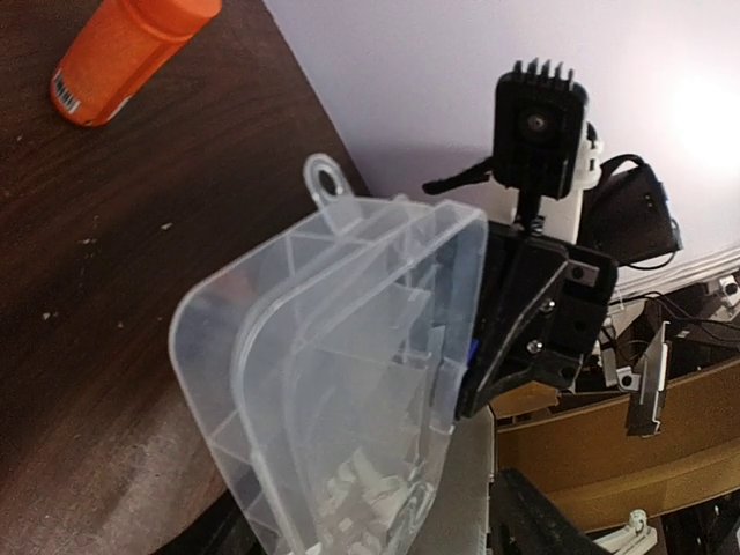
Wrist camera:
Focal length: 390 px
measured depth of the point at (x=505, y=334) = 13.0 cm.
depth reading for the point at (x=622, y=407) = 237.4 cm.
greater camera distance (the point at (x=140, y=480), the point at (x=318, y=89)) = The point at (x=318, y=89).
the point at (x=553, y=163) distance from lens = 13.9 cm.
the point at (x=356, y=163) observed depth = 61.2 cm.
